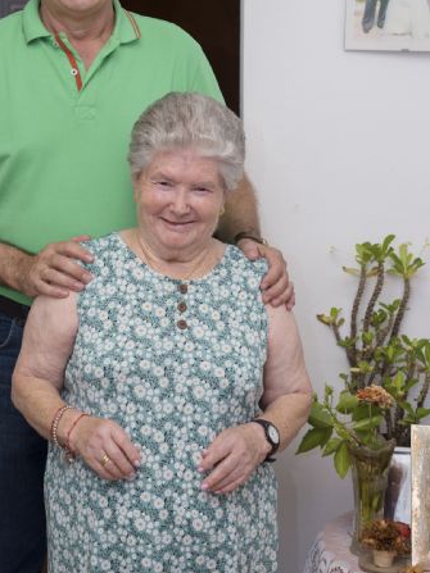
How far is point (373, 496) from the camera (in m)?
2.463
